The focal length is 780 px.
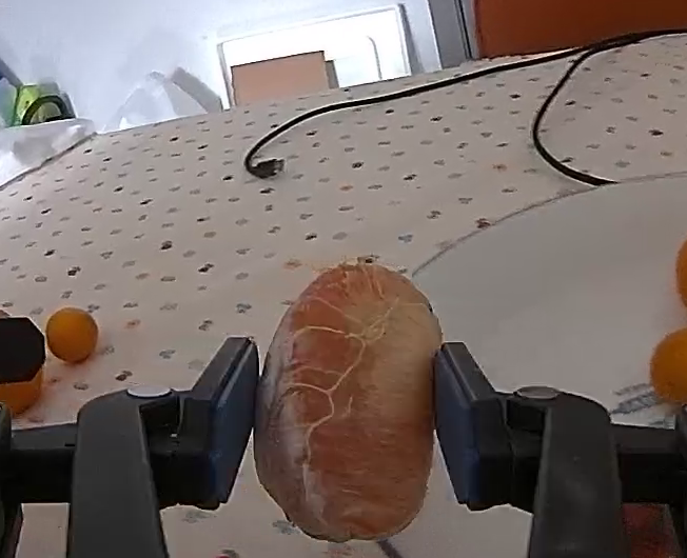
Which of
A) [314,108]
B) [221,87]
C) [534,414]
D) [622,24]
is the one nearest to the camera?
[534,414]

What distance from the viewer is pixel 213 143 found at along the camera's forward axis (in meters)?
0.566

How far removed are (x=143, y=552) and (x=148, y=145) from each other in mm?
573

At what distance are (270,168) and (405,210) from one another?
0.394ft

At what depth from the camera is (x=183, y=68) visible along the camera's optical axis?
1.912 m

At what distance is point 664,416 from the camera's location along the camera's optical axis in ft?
0.740

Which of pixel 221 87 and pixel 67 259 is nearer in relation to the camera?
pixel 67 259

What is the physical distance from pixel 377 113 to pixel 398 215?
16.4cm

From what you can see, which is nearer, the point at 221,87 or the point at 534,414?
the point at 534,414

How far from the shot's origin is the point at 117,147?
0.617 metres

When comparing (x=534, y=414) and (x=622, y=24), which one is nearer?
(x=534, y=414)

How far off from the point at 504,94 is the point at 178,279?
0.842ft

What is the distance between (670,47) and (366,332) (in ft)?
1.579

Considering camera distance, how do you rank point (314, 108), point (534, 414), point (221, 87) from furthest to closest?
point (221, 87) > point (314, 108) > point (534, 414)

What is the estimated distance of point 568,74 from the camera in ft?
1.560

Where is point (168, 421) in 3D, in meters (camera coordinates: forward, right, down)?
(0.102, -0.023, 0.019)

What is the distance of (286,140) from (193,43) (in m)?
1.461

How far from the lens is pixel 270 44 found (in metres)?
1.820

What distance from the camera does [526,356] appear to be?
26.1 cm

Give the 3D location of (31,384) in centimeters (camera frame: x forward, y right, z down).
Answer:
(31.8, -13.3, 4.8)

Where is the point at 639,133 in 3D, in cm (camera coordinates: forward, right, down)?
(41.1, 16.5, -7.8)

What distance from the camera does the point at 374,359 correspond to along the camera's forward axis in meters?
0.125

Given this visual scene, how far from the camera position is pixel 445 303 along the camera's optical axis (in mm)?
266
